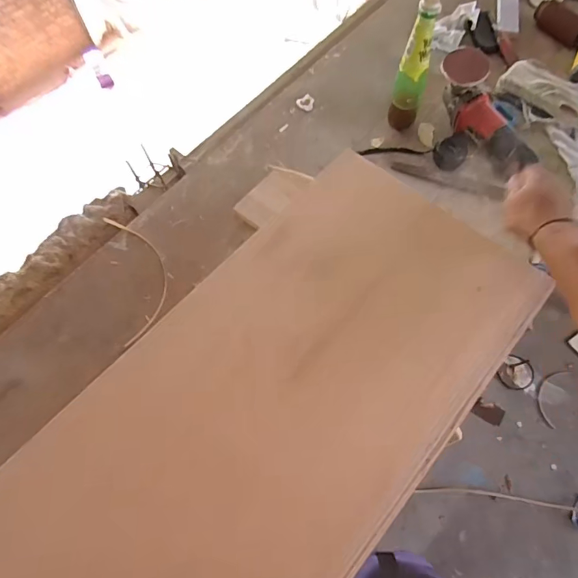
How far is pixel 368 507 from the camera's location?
34.9 cm

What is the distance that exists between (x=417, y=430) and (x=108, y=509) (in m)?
0.31

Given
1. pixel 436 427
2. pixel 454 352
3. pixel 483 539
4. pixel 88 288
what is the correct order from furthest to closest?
pixel 483 539 > pixel 88 288 > pixel 454 352 > pixel 436 427

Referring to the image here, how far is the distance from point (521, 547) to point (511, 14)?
1474 mm

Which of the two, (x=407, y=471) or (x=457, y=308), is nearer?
(x=407, y=471)

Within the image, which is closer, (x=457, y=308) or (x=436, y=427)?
(x=436, y=427)

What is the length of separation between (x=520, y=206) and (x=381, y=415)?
29.1 centimetres

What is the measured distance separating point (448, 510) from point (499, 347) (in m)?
1.00

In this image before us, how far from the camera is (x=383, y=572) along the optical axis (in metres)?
0.46

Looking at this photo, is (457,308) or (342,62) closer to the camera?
(457,308)

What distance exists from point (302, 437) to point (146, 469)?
6.20 inches

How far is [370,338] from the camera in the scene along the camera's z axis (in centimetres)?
44.1

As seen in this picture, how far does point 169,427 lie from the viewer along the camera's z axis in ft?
1.31

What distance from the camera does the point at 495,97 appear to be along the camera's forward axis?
89.6 centimetres

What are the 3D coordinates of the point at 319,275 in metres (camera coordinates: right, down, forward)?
(0.040, -0.013, 0.488)

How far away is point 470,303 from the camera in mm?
460

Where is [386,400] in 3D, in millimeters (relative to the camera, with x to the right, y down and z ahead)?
(105, 119, 398)

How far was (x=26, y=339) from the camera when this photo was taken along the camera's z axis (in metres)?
0.63

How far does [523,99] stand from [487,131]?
6.67 inches

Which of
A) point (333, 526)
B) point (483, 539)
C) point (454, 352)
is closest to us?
point (333, 526)

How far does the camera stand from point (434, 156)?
793mm

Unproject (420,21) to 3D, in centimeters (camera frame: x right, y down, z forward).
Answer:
(22.0, -42.7, 70.2)

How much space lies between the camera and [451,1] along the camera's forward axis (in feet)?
3.56
